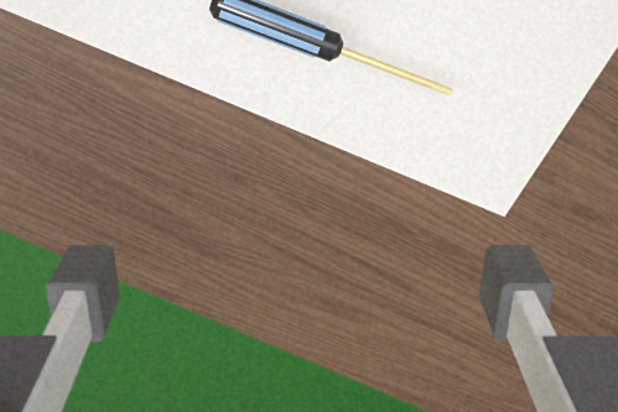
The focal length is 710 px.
[request] how much do we translate the arm in the plane normal to the approach direction to target pixel 114,16
[reply] 8 centimeters left, 1 centimeter up
[request] Robot, how far forward along the gripper's axis is the screwdriver at pixel 296,34 from your fingertips?
[reply] 18 centimeters
[request] Give the along-axis distance from the fingertip plane to pixel 36,115.
[reply] 19 centimeters
